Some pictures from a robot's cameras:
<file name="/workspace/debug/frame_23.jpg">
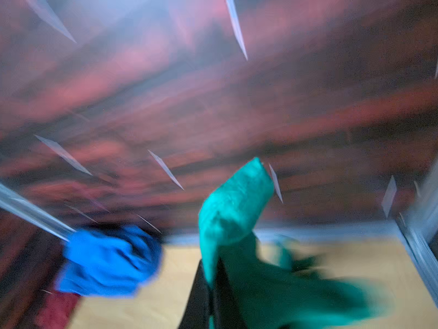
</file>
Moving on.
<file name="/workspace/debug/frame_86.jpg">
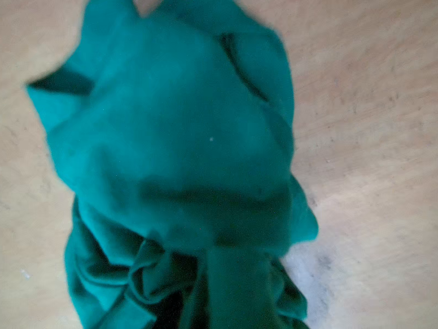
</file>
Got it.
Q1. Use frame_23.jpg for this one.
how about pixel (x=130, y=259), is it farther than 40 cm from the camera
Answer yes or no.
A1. yes

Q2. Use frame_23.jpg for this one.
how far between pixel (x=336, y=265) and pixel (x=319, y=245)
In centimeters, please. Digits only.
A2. 5.5

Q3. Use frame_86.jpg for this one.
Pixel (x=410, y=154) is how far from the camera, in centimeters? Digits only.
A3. 11.4

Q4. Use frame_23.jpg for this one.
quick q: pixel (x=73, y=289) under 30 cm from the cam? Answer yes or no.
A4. no

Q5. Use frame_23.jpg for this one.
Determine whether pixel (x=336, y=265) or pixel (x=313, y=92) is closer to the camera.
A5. pixel (x=313, y=92)

